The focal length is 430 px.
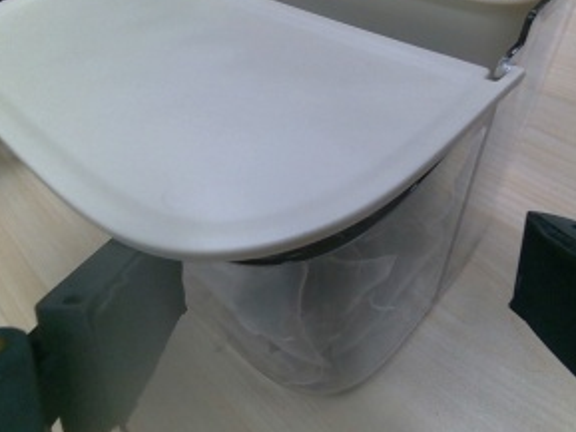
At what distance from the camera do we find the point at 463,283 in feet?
0.655

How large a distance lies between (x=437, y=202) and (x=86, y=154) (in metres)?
0.090

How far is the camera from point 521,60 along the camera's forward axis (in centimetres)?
10.3

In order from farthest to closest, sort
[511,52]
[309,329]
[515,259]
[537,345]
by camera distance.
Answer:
[515,259] → [537,345] → [309,329] → [511,52]

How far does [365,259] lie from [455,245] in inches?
2.63

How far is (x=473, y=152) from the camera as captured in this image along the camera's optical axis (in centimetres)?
11.4

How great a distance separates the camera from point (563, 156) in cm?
23.8

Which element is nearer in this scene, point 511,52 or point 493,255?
point 511,52

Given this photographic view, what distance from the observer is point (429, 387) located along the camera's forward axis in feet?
0.570

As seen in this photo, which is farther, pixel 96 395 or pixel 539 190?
pixel 539 190

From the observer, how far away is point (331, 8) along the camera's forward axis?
0.430ft

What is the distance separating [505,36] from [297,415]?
153mm

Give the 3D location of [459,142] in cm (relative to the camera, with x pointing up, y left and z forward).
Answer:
(1.7, -4.0, 9.9)

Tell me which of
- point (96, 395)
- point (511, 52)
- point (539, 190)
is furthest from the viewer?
point (539, 190)

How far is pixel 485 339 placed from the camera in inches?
7.17

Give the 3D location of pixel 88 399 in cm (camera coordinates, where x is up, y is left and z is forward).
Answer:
(-2.9, 3.1, 6.9)

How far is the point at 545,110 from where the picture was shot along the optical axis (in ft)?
0.862

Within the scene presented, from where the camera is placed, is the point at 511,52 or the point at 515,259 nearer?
the point at 511,52

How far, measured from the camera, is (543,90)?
0.902 ft

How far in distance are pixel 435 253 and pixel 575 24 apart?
0.294 metres

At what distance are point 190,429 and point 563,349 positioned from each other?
0.487 ft

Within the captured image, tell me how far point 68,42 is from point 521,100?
143mm

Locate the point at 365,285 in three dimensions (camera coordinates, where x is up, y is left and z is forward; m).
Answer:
(-0.019, -0.021, 0.118)
